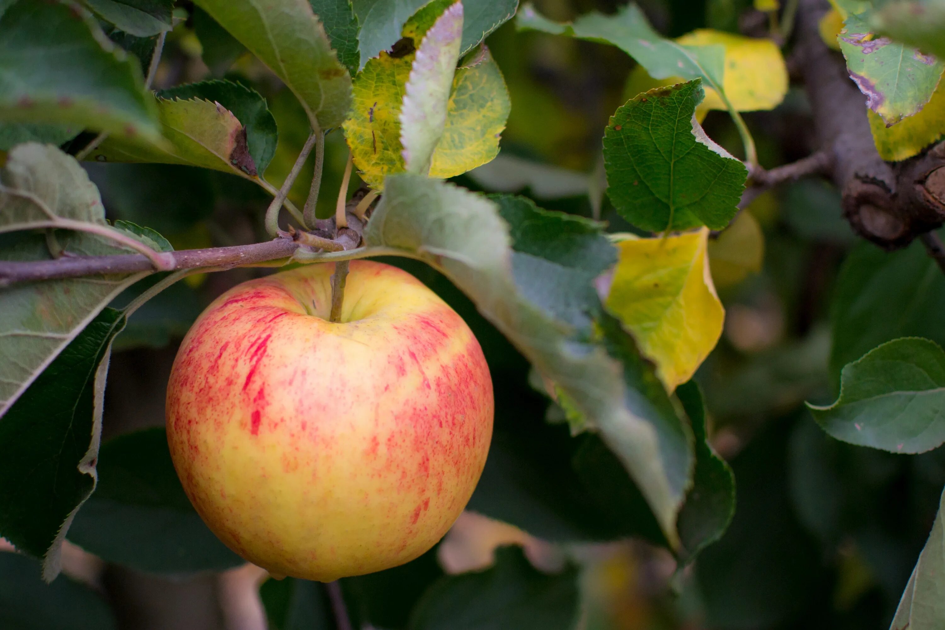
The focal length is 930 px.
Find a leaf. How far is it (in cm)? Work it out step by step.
Pixel: (546, 327)
Opposite edges: (399, 177), (688, 480)
Apparent size = sqrt((688 - 399)**2 + (480 - 177)**2) = 419 px
Real size ~ 8.4 cm
Depth = focal length * real size / apparent size = 930 * 8.4 / 419 = 18.6 cm
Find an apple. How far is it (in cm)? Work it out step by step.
Pixel: (331, 419)
Opposite edges: (169, 442), (489, 397)
Apparent size = sqrt((489 - 169)**2 + (442 - 397)**2) = 323 px
Real size ~ 7.2 cm
Depth = focal length * real size / apparent size = 930 * 7.2 / 323 = 20.7 cm
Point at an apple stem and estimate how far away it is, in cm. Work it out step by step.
Pixel: (338, 289)
Opposite edges: (335, 321), (341, 261)
Apparent size = sqrt((341 - 335)**2 + (321 - 261)**2) = 60 px
Real size ~ 1.5 cm
Depth = focal length * real size / apparent size = 930 * 1.5 / 60 = 23.2 cm
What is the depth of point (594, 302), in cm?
19.5
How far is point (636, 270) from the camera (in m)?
0.25
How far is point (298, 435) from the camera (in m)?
0.20
